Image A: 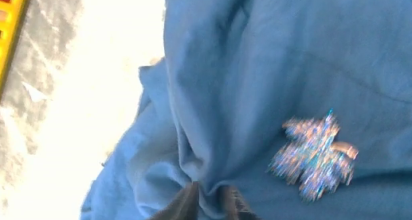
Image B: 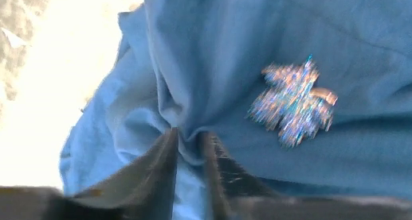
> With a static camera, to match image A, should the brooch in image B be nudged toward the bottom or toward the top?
Toward the bottom.
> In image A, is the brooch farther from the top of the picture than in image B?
Yes.
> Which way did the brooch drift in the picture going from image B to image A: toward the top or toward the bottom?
Toward the bottom.
